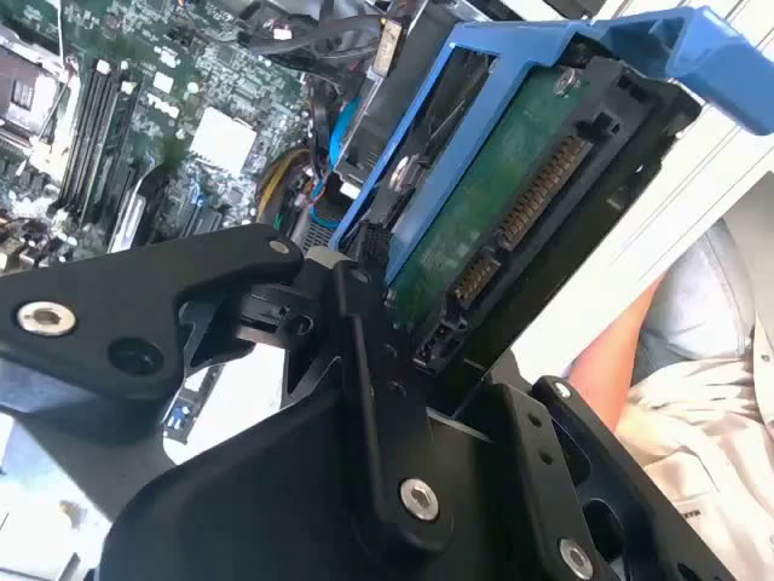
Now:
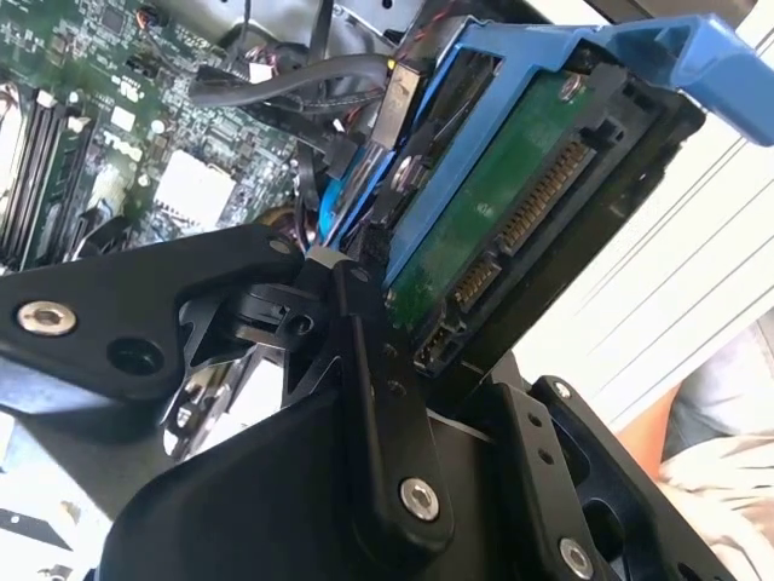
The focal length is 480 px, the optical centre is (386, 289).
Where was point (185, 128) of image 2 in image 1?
[214, 89]
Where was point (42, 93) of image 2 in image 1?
[101, 62]
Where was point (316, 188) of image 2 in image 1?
[328, 125]
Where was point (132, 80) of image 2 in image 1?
[171, 49]
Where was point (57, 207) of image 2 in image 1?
[110, 159]
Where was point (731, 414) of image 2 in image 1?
[694, 340]
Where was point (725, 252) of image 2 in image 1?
[665, 181]
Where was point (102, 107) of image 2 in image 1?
[146, 73]
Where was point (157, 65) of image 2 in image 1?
[191, 36]
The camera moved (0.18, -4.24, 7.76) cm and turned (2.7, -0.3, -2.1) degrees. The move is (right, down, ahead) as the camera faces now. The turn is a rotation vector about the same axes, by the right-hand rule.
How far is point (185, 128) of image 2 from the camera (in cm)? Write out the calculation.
Match in image 1: (214, 89)
Lens distortion: small
Corrected for the turn = (214, 89) rotated by (-2.7, 0.3, 2.1) degrees = (227, 109)
Disparity in x = 227 - 185 = 42 px
Pixels from centre = 227 - 386 = -159 px
Depth = (focal length · move right - pixels from centre · move ahead) / disparity = (480 · 0.18 - (-159) · 7.76) / 42 = (86.4 - (-1233.84)) / 42 = 1320.24 / 42 = 31.4 cm
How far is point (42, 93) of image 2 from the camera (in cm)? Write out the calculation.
Match in image 1: (101, 62)
Lens distortion: small
Corrected for the turn = (101, 62) rotated by (-2.7, 0.3, 2.1) degrees = (118, 80)
Disparity in x = 118 - 42 = 76 px
Pixels from centre = 118 - 386 = -268 px
Depth = (focal length · move right - pixels from centre · move ahead) / disparity = (480 · 0.18 - (-268) · 7.76) / 76 = (86.4 - (-2079.68)) / 76 = 2166.08 / 76 = 28.5 cm
